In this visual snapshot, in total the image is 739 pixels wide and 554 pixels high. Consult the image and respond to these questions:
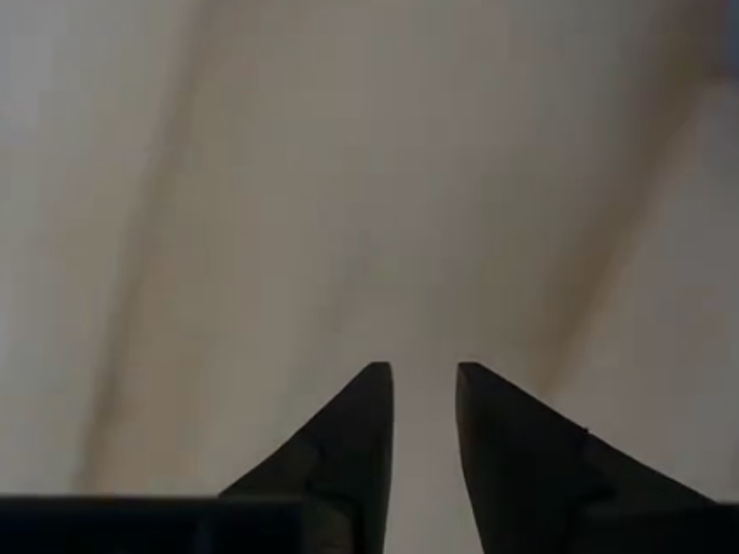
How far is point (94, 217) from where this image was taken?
17.5 cm

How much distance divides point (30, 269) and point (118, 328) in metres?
0.036

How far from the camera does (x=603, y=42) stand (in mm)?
139

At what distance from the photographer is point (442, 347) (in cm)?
15.7

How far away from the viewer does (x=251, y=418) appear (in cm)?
17.2

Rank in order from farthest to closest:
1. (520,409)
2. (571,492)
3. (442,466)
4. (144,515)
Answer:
(442,466)
(520,409)
(571,492)
(144,515)

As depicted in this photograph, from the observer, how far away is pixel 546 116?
0.472ft

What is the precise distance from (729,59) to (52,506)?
160 millimetres

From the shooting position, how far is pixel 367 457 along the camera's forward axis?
0.221ft

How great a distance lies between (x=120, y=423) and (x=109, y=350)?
0.025 metres

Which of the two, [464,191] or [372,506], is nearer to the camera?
[372,506]

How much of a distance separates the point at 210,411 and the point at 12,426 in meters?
0.077

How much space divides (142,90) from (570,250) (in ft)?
0.425

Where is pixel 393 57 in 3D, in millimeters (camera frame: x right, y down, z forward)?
(6, -58, 150)

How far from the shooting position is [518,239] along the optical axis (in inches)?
5.87

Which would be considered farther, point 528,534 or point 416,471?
point 416,471

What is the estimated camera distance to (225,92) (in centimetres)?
16.1

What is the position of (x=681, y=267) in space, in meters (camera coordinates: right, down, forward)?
(0.080, -0.002, 0.142)

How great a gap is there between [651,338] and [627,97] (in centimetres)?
6.2

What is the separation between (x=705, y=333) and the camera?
143 millimetres

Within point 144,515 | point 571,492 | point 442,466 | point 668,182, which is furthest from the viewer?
point 442,466

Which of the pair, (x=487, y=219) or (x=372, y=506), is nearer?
(x=372, y=506)

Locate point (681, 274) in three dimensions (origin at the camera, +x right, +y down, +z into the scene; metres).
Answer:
(0.080, -0.001, 0.142)
